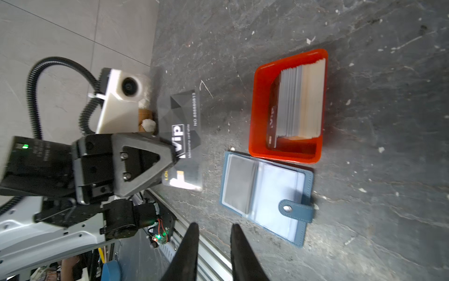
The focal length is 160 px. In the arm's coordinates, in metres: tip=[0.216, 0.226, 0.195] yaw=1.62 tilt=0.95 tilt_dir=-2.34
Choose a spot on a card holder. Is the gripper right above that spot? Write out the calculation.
Card holder: at (265, 197)
Going straight down, the gripper lands at: (299, 194)
Gap right in the image ≈ -0.052 m
Gap up in the image ≈ -0.008 m
Image right, in the arm's axes = (cos(yaw), sin(yaw)) = (cos(1.62), sin(1.62)) = (-0.049, 0.999)
Image up, in the arm's axes = (-sin(yaw), cos(yaw)) = (-0.999, -0.049)
Move = gap right * image right + gap up * image up = -0.052 * (-0.049, 0.999) + (-0.008) * (-0.999, -0.049) = (0.011, -0.052) m
Target = tip + move = (0.216, 0.226) + (0.011, -0.052) = (0.227, 0.174) m
Length of the move = sqrt(0.011^2 + (-0.052)^2) = 0.053 m
Lined up (within 0.02 m)? 0.053 >= 0.02, so no
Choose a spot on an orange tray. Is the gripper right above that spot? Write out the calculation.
Orange tray: at (261, 109)
Going straight down, the gripper lands at: (299, 194)
Gap right in the image ≈ -0.042 m
Gap up in the image ≈ 0.123 m
Image right, in the arm's axes = (cos(yaw), sin(yaw)) = (cos(1.62), sin(1.62)) = (-0.049, 0.999)
Image up, in the arm's axes = (-sin(yaw), cos(yaw)) = (-0.999, -0.049)
Move = gap right * image right + gap up * image up = -0.042 * (-0.049, 0.999) + 0.123 * (-0.999, -0.049) = (-0.121, -0.048) m
Target = tip + move = (0.216, 0.226) + (-0.121, -0.048) = (0.095, 0.178) m
Length of the move = sqrt((-0.121)^2 + (-0.048)^2) = 0.130 m
Lined up (within 0.02 m)? 0.130 >= 0.02, so no
